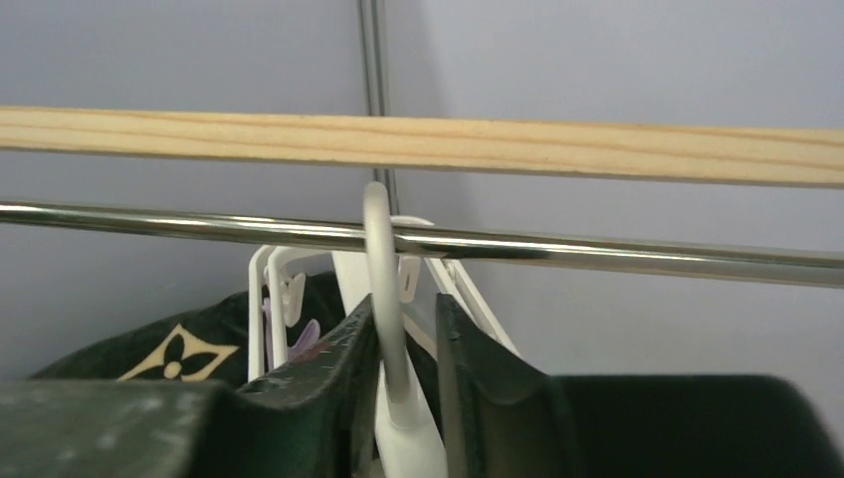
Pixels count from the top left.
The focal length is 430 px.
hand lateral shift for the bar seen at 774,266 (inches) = 3.8 to the right
